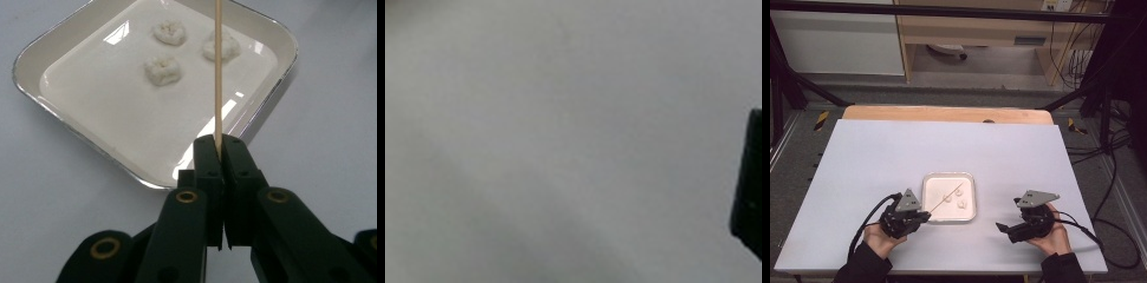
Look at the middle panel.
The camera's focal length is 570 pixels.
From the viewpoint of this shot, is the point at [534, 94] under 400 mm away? yes
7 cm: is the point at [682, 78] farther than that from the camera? yes
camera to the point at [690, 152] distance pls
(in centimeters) 16.3 cm
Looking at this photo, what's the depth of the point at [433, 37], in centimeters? 16.4 cm
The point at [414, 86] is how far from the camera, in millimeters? 155 mm
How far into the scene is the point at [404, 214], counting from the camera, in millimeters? 138 mm
